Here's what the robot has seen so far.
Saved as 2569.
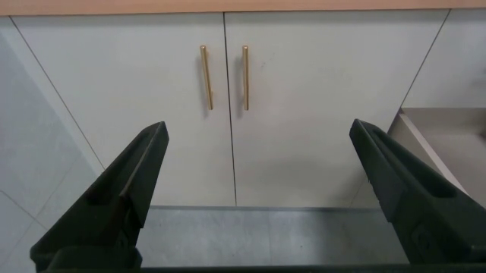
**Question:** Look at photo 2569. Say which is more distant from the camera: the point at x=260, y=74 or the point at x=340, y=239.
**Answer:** The point at x=340, y=239

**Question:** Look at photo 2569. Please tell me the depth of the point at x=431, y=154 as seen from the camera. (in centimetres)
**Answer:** 52.6 cm

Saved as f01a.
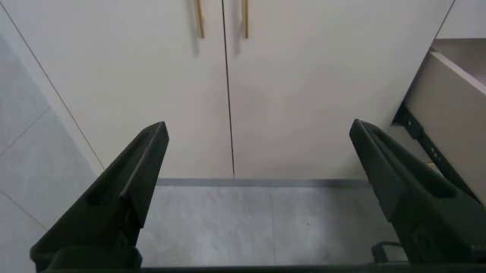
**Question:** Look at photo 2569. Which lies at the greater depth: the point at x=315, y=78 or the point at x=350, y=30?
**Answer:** The point at x=315, y=78

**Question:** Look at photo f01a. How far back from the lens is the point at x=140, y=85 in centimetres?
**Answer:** 55.9 cm

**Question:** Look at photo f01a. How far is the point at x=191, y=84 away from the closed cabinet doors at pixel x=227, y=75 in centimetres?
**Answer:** 8.5 cm

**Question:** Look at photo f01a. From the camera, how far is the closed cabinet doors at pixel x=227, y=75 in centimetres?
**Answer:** 54.7 cm

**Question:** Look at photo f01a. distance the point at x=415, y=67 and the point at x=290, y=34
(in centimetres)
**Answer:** 28.7 cm

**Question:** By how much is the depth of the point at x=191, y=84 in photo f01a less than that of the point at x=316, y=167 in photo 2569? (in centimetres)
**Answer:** 20.0 cm

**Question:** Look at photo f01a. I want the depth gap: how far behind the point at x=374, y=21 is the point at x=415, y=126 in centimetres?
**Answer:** 10.2 cm

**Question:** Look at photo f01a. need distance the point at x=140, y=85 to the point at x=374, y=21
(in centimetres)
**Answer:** 49.8 cm

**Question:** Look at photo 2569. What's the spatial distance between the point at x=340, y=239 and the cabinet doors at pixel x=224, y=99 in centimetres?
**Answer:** 71.9 cm

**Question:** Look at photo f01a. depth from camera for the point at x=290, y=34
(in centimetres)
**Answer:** 48.1 cm

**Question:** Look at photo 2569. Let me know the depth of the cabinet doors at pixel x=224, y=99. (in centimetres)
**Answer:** 58.0 cm

